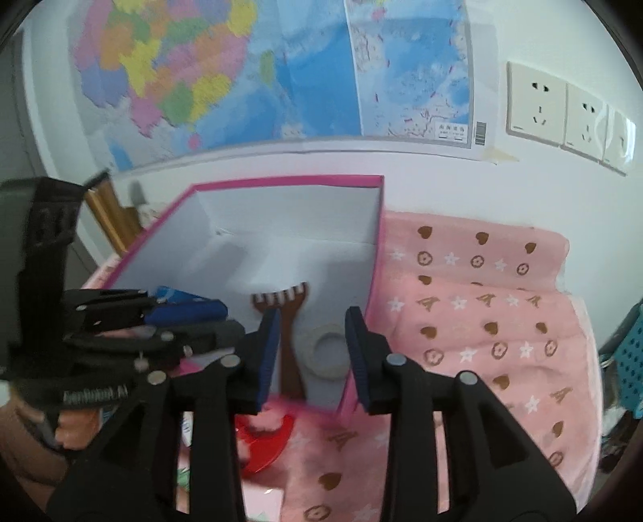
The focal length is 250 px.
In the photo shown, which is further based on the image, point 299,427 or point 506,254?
point 506,254

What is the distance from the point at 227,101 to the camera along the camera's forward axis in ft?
0.920

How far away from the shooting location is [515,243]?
242mm

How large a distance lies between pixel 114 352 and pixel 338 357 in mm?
197

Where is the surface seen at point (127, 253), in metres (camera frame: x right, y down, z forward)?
(-0.234, 0.000, 0.250)

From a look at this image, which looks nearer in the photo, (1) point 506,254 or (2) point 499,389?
(2) point 499,389

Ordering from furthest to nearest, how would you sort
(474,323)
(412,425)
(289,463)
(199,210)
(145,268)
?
(199,210) > (145,268) > (474,323) > (289,463) > (412,425)

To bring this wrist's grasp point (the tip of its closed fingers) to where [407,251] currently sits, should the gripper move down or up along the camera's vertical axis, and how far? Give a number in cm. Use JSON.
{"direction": "up", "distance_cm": 4.0}

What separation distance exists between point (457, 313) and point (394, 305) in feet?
0.253

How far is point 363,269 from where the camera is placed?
305 mm

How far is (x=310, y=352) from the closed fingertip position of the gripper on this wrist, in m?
0.127

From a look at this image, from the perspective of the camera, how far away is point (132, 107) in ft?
1.073

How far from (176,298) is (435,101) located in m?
0.391

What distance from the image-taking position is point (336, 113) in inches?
10.02

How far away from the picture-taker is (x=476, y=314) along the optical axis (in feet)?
0.761

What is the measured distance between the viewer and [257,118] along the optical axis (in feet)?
0.947

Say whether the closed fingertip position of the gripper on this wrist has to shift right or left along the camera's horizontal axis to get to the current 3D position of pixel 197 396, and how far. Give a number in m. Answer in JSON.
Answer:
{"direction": "left", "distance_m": 0.034}

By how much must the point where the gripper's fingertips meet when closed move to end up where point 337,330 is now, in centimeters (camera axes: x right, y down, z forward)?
(2.4, 4.4, 12.1)

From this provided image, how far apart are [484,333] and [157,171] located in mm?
610

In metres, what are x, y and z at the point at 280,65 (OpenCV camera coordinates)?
(-0.038, -0.222, 0.229)

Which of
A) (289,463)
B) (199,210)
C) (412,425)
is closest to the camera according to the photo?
(412,425)

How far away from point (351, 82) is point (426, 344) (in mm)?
287

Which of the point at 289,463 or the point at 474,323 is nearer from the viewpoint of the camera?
the point at 289,463

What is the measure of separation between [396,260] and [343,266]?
0.233ft

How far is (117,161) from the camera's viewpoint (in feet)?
1.474

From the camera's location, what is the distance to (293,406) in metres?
0.114

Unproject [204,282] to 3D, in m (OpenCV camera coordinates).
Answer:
(-0.161, 0.043, 0.344)
